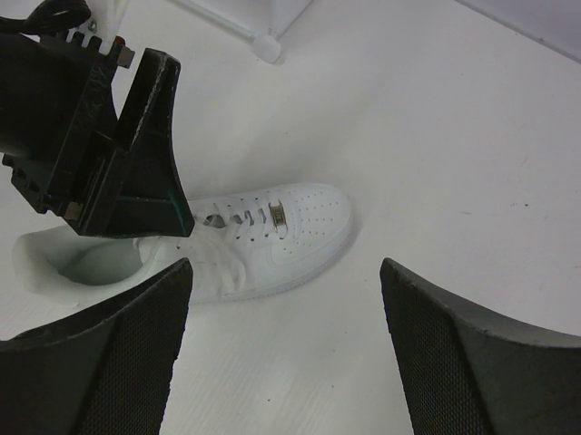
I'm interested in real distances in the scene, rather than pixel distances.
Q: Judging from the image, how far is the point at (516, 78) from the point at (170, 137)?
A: 506 mm.
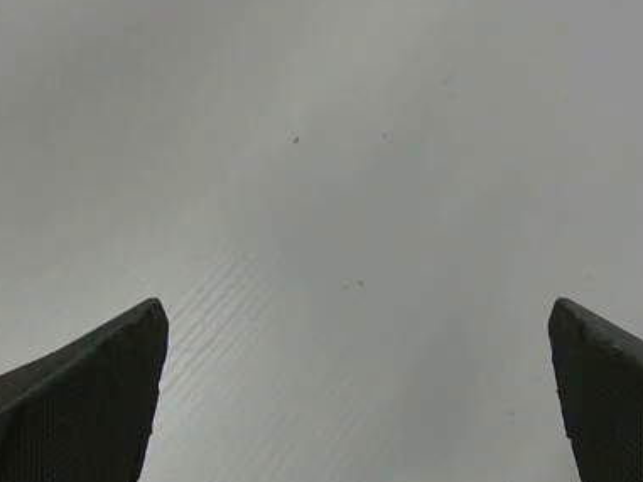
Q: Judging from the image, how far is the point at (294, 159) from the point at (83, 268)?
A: 118 mm.
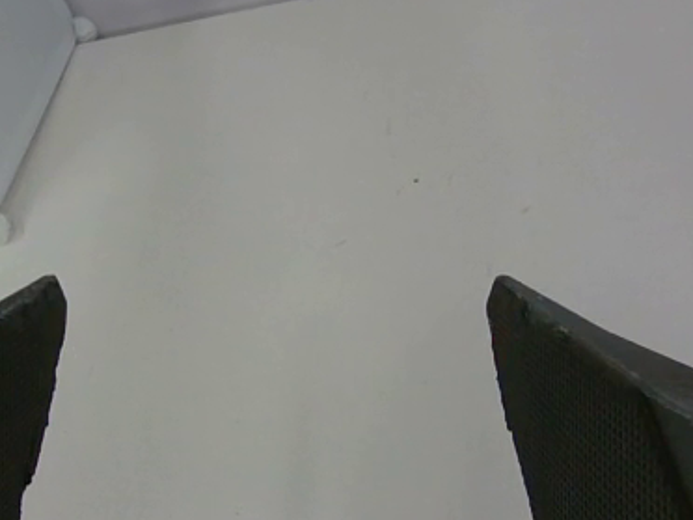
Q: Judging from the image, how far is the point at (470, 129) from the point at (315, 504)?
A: 307 mm.
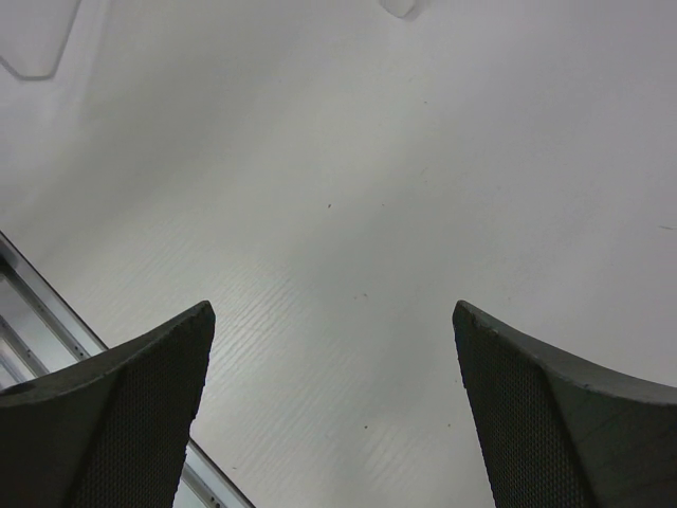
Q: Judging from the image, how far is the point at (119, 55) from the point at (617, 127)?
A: 482 mm.
